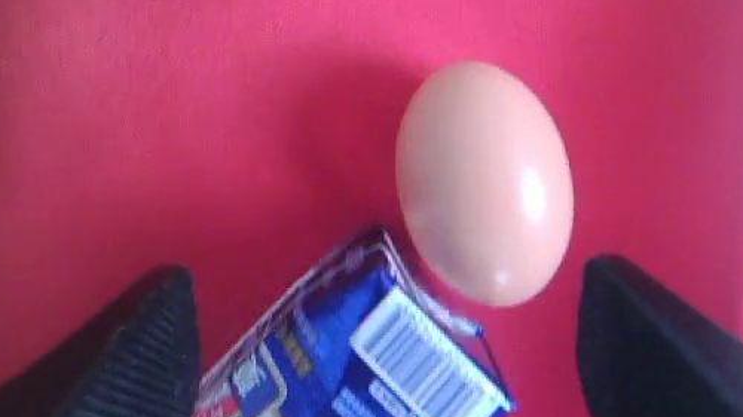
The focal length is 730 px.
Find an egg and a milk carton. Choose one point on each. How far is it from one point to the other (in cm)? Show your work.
Egg: at (485, 181), depth ~ 15.8 cm
Milk carton: at (352, 392), depth ~ 15.3 cm
Gap in the image plane ~ 5.2 cm
Depth gap = 15.8 - 15.3 = 0.5 cm
Distance = sqrt(gap in the image plane**2 + depth gap**2) = sqrt(5.2**2 + 0.5**2) = 5.2 cm
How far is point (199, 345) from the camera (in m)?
0.19
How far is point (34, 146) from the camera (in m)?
0.20
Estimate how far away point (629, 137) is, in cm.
19.8
